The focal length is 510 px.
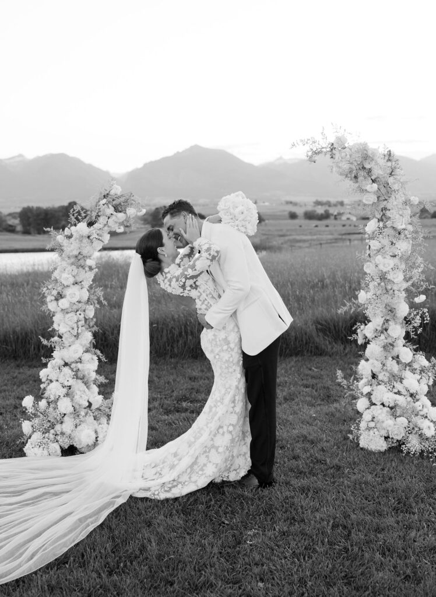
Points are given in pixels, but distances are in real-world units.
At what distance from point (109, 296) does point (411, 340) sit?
23.0 ft

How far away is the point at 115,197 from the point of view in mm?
5891

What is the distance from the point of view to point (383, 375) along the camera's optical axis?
234 inches

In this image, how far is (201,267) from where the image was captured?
432 cm

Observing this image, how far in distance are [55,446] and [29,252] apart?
88.0 ft

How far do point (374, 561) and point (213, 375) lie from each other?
536cm

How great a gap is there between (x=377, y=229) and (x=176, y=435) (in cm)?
346

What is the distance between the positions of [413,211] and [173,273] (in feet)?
9.92

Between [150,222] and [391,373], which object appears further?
[150,222]

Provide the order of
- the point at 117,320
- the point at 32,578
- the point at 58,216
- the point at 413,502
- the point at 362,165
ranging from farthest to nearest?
the point at 58,216
the point at 117,320
the point at 362,165
the point at 413,502
the point at 32,578

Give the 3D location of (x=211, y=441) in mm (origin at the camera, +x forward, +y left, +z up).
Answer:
(4906, 58, -1360)

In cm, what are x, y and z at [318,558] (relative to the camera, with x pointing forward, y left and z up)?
(387, -76, -195)

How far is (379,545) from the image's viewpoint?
4.02 metres

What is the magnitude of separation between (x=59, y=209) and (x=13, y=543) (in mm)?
26832

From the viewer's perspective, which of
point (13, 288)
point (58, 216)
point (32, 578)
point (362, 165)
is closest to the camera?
point (32, 578)

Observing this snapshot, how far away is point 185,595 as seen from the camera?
3.52m

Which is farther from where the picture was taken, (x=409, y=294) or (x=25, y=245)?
(x=25, y=245)

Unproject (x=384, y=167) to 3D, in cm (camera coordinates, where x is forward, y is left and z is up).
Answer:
(548, -178, 140)

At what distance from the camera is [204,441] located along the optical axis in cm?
488

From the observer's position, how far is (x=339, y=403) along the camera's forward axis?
295 inches

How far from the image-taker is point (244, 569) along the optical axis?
3.78 meters

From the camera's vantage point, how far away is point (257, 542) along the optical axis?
13.3 feet

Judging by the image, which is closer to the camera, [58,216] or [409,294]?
[409,294]
